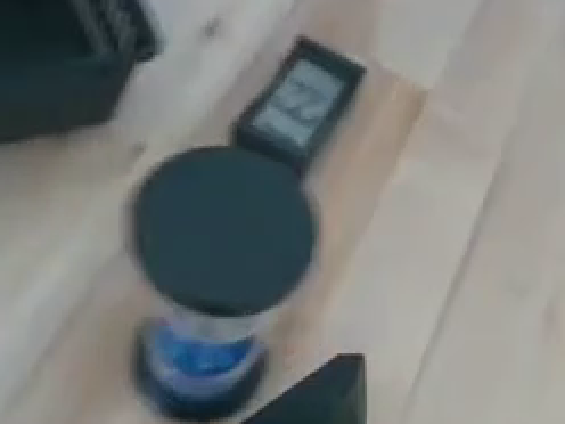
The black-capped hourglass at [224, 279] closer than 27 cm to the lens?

Yes.

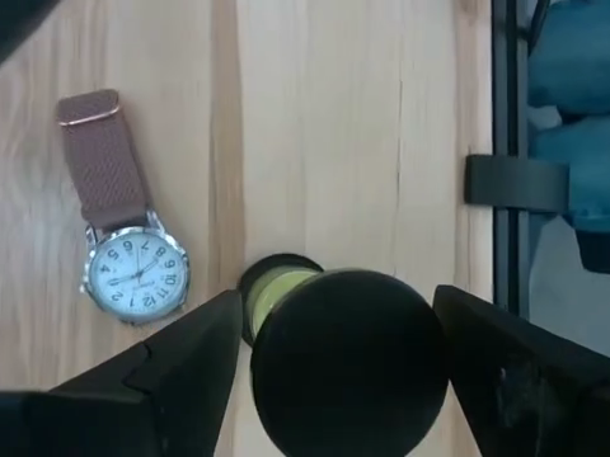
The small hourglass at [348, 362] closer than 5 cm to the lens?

No.

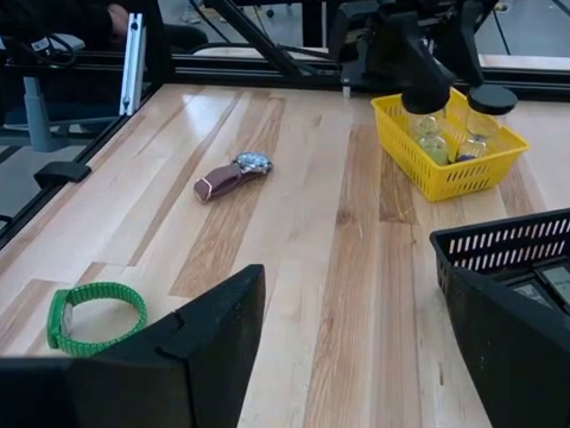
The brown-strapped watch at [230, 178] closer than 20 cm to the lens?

No.

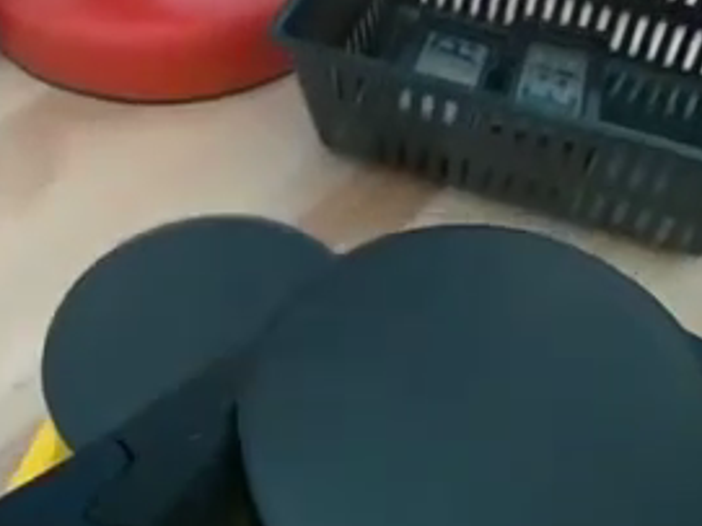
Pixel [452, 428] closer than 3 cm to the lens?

No.

